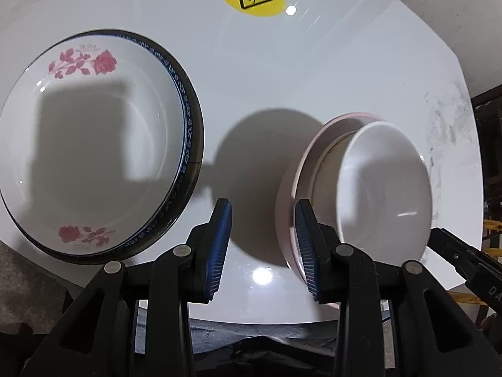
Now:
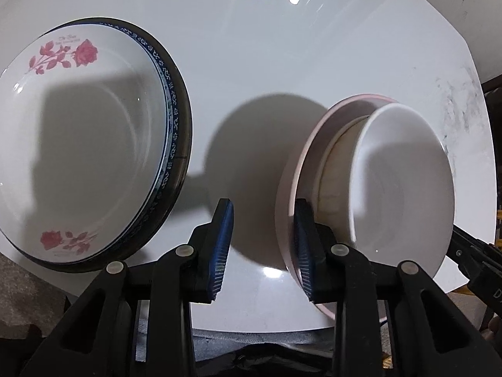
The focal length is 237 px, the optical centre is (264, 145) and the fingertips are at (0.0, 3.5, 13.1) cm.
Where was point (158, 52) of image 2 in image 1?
[173, 66]
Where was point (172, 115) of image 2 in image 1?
[186, 125]
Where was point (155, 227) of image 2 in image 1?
[168, 224]
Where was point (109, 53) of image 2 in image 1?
[128, 65]
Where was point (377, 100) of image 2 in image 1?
[365, 118]
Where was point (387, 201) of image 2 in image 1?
[373, 207]
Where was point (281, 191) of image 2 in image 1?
[281, 195]
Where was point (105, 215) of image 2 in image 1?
[122, 213]
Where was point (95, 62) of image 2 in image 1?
[113, 72]
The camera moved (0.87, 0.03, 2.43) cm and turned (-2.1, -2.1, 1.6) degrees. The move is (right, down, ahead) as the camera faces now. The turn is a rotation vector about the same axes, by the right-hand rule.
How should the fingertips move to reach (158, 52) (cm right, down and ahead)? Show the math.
Match in image 1: (173, 66)
Lens distortion: too large to triangulate
Estimated depth ≈ 15.7 cm
Right of the camera ≈ -8.0 cm
Down from the camera ≈ -7.0 cm
From the fingertips = (right, down, depth) - fingertips = (-8.0, -7.0, 15.7) - (0.0, 3.5, 13.1) = (-8.0, -10.5, 2.6) cm
Would closing now pinch that exact spot? no
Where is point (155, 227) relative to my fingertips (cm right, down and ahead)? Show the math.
Match in image 1: (168, 224)
Lens distortion: too large to triangulate
Estimated depth ≈ 13.3 cm
Right of the camera ≈ -6.9 cm
Down from the camera ≈ 5.2 cm
From the fingertips = (right, down, depth) - fingertips = (-6.9, 5.2, 13.3) - (0.0, 3.5, 13.1) = (-6.9, 1.7, 0.2) cm
Would closing now pinch that exact spot? no
